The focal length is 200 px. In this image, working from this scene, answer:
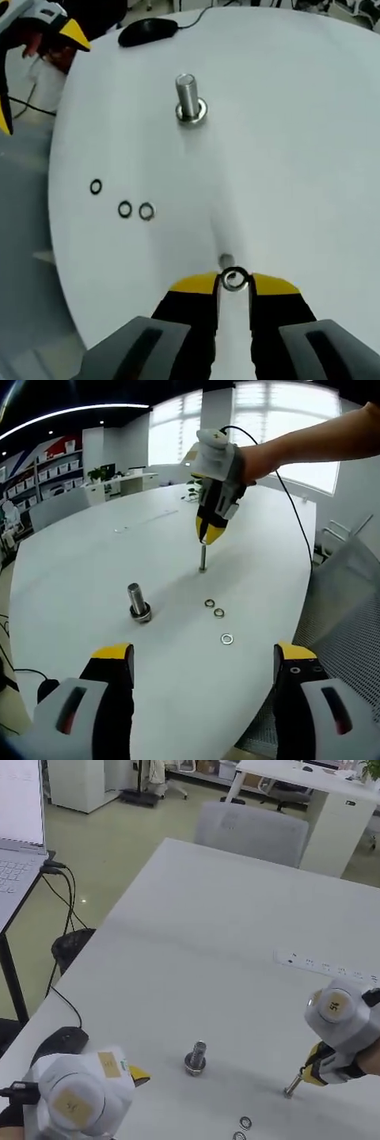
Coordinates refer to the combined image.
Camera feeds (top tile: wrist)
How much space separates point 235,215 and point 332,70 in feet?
0.975

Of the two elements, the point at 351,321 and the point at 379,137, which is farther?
the point at 379,137

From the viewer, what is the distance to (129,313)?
0.615ft

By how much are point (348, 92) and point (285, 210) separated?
0.761 feet

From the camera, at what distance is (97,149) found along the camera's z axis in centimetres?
23.6

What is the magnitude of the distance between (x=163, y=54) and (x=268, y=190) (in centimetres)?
26.3

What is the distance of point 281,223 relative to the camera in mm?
186

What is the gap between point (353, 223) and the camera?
0.171 metres

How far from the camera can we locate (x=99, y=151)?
23.4 centimetres

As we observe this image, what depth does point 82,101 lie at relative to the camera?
0.263m

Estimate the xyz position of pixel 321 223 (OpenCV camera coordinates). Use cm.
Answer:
(14.2, 3.8, 17.8)

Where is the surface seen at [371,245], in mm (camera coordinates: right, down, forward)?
(221, 73, 160)

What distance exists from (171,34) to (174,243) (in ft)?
1.081

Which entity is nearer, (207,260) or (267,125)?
(207,260)

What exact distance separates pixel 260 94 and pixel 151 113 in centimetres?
14.2

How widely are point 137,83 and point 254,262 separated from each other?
10.95 inches

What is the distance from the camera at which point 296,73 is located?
0.224m

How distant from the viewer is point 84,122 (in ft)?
0.822

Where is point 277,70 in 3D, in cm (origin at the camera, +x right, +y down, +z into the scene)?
(12.0, -17.6, 22.8)

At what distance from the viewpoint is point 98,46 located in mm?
300
